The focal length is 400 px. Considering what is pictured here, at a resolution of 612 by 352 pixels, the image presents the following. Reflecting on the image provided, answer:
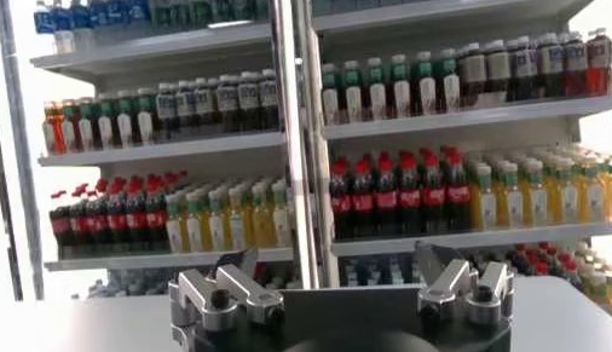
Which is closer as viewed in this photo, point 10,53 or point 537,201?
point 537,201

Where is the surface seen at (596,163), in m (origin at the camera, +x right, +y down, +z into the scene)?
(0.826, -0.034, 1.086)

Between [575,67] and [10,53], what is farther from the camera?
[10,53]

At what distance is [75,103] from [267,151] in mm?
683

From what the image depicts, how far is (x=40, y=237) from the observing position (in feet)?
7.115

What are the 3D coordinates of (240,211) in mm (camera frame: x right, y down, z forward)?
(-209, 112, 1301)

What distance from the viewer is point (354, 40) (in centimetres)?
140.2

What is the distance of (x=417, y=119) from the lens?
3.819 ft

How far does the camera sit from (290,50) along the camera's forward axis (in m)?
1.097

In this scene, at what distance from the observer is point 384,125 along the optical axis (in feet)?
3.888

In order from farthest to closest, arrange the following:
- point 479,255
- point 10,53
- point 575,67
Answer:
point 10,53
point 479,255
point 575,67

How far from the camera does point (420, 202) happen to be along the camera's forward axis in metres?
1.193

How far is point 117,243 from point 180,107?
510 millimetres

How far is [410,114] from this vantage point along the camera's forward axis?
1.214 meters

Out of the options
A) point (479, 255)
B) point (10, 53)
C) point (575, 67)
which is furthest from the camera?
point (10, 53)

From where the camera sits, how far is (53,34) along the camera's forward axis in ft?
4.701

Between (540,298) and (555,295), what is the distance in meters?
0.025

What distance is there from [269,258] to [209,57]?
770 mm

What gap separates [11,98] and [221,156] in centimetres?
131.5

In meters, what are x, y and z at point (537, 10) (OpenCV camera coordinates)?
(0.747, -0.534, 1.234)

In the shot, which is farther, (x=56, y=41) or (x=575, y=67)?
(x=56, y=41)

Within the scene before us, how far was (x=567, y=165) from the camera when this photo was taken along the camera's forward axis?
109.1cm

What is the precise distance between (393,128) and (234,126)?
51.8 cm
